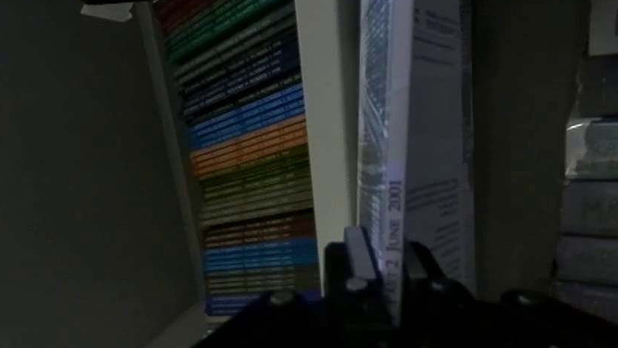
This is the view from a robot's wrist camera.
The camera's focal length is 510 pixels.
[request] How far is point (107, 81) located from point (562, 259)? Give it in centimetres. Digits only.
[reply] 52.6
[request] Check whether the distance from the camera to point (608, 191) exceeds 70 cm.
[reply] no
[request] Point (256, 271) is how far from the camera? Give it in centimetres. Digits only.
[reply] 53.0
[request] Would point (107, 81) be more than 32 cm from the camera in this shot?
[reply] yes
[request] What is the direct line distance between point (120, 60) and point (264, 171)? Give it in centimetres. Digits only.
[reply] 28.1
[request] whats closer to the camera point (264, 171) or point (562, 259)
[reply] point (562, 259)
[request] For my depth test, please say which of point (293, 280) and point (120, 60) is the farther object.
[reply] point (120, 60)
